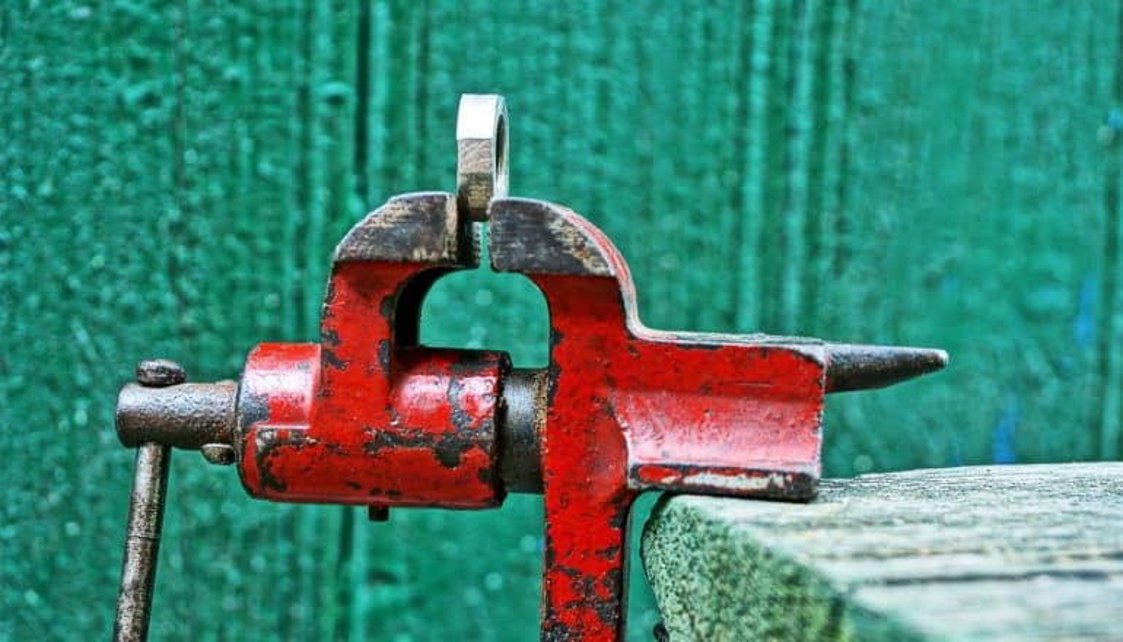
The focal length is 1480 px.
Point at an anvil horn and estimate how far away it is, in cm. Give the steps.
Position in the image: (877, 365)
Endpoints: (827, 369), (947, 359)
Apparent size = √((947 - 827)² + (369 - 359)²) = 120 px
True size ≈ 2.5 cm
Depth = focal length · true size / apparent size = 1480 · 2.5 / 120 = 30.8 cm
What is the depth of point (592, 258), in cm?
29.4
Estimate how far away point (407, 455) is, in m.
0.31
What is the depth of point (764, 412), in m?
0.30
